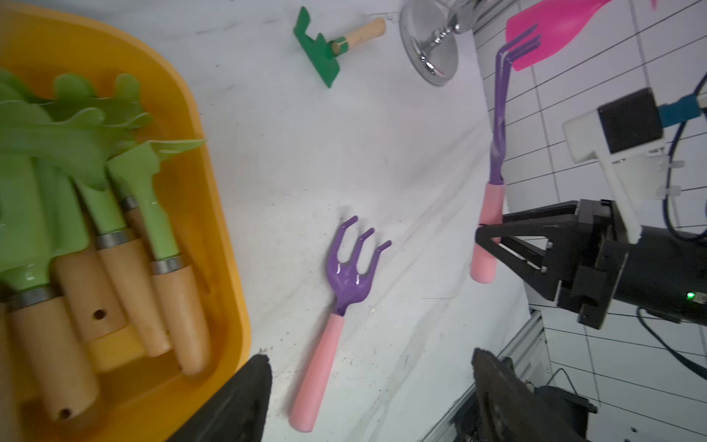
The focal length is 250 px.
pointing at the dark green rake near 322,50: required horizontal and vertical move
Roughly is fine. Answer: 0.05 metres to the left, 0.13 metres up.
Compute the distance along the gripper's forward axis from the finger tips to the dark green rake near 322,50. Roughly is fine. Answer: About 0.30 metres.
